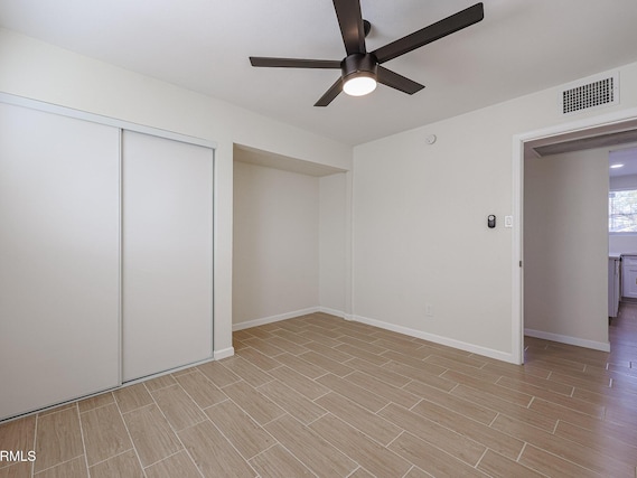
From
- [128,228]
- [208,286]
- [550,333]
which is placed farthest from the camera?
[550,333]

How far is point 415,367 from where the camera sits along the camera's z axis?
2.79 metres

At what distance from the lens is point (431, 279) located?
354cm

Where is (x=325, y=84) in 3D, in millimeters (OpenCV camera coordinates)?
(57, -1351, 2546)

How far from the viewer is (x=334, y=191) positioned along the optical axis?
15.4ft

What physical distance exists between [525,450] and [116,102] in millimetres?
3690

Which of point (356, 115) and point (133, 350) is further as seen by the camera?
point (356, 115)

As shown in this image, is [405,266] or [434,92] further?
[405,266]

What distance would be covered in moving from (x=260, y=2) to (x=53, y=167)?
1806mm

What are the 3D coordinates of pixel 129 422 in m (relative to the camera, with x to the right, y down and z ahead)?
(-1.27, 1.23, 1.93)

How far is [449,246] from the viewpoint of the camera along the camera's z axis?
338cm

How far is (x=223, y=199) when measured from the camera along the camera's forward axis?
292 cm

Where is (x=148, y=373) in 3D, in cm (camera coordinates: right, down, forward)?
(-149, 118, 253)

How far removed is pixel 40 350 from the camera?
2005 mm

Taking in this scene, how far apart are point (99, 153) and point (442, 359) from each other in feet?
11.8

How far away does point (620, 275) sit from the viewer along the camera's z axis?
548 cm

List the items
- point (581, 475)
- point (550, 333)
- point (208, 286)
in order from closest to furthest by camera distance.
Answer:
point (581, 475) < point (208, 286) < point (550, 333)

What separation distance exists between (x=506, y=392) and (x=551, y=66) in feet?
8.55

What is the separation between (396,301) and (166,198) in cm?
297

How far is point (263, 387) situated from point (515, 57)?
3232mm

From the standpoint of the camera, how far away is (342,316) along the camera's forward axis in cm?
458

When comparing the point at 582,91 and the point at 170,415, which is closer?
the point at 170,415

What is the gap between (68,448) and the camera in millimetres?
1678
